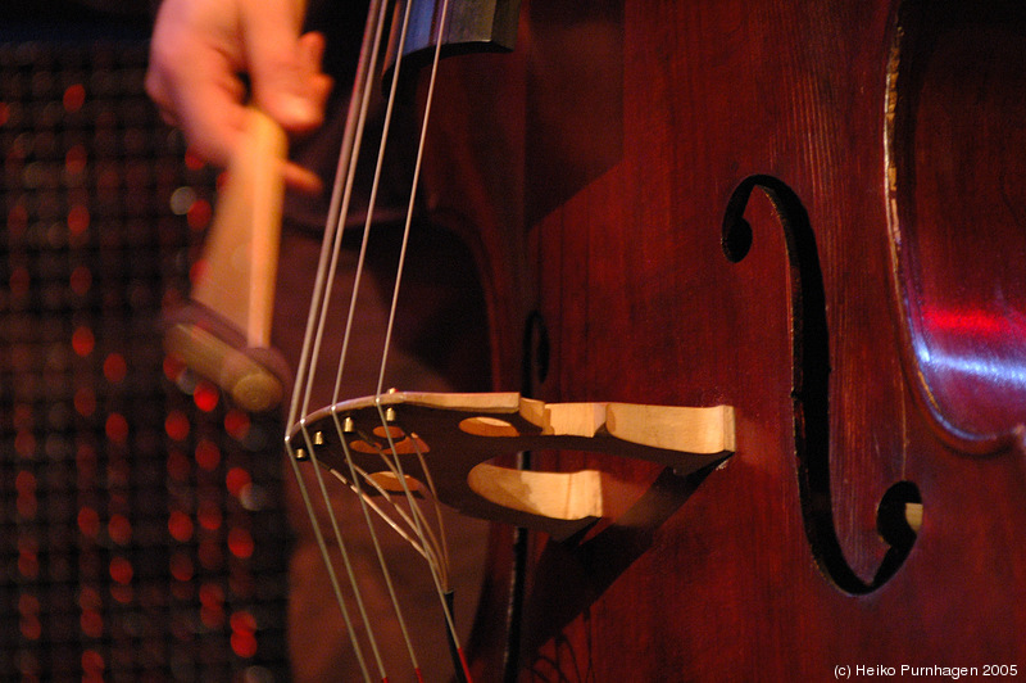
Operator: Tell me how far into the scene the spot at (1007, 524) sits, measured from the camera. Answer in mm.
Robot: About 485 millimetres.
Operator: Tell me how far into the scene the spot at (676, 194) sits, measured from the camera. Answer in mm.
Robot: About 649 millimetres.
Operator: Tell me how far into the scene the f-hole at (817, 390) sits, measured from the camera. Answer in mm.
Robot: About 566 millimetres.
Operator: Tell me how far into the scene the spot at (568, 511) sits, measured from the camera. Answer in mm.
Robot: About 659 millimetres.
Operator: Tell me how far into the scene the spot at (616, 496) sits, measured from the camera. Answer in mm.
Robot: About 657 millimetres.
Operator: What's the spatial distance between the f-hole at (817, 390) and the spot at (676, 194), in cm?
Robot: The distance is about 13.2 centimetres.
